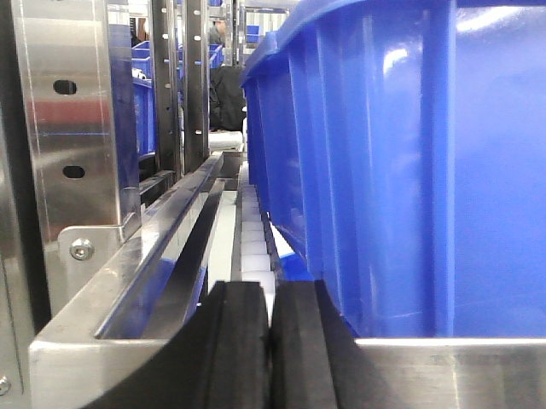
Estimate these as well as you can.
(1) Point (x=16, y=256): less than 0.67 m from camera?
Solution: yes
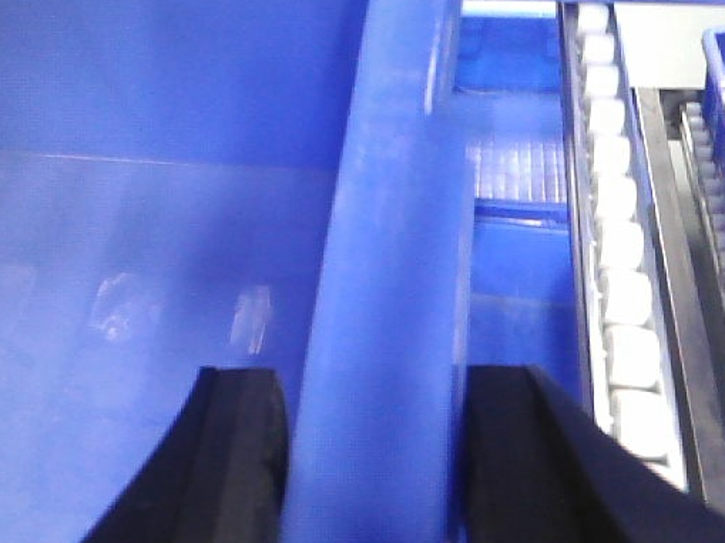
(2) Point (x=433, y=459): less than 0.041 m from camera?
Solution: no
